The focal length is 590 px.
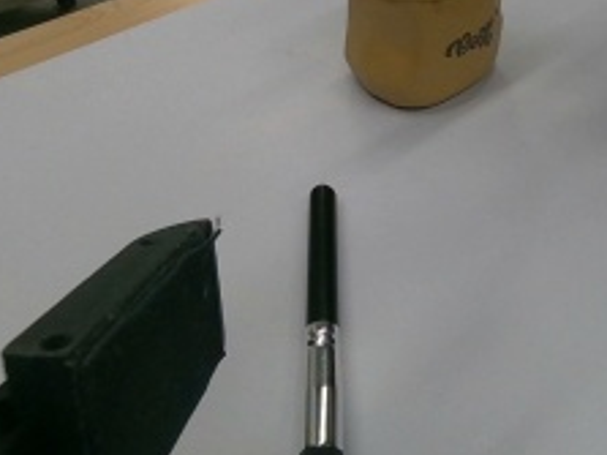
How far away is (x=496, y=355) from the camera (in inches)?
7.99

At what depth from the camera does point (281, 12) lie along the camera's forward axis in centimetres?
39.4

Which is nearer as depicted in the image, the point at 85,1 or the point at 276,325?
the point at 276,325

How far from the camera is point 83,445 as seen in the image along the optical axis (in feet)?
0.224

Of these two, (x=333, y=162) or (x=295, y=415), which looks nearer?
(x=295, y=415)

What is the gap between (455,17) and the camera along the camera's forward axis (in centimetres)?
26.8

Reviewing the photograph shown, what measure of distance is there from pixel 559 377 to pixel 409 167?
0.121 meters

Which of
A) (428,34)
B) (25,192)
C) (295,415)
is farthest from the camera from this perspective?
(25,192)

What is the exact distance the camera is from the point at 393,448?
7.42 inches

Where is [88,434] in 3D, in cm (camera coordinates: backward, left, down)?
(-6.8, 2.3, 2.2)

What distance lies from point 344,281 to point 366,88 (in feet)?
0.397

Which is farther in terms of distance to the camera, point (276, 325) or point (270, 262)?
point (270, 262)

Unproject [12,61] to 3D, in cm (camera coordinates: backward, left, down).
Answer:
(-43.0, 19.1, -11.2)

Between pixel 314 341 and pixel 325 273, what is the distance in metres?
0.029

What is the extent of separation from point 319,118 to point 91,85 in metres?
0.139

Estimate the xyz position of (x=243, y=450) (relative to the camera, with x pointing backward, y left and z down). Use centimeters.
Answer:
(-19.8, 1.8, 7.2)

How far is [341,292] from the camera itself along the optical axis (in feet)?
0.766

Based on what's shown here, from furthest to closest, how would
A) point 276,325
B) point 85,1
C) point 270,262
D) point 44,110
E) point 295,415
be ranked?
point 85,1 → point 44,110 → point 270,262 → point 276,325 → point 295,415

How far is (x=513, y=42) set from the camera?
1.099ft

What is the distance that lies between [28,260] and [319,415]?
5.98 inches

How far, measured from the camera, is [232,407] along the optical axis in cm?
20.9

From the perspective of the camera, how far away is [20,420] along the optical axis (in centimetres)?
6.9
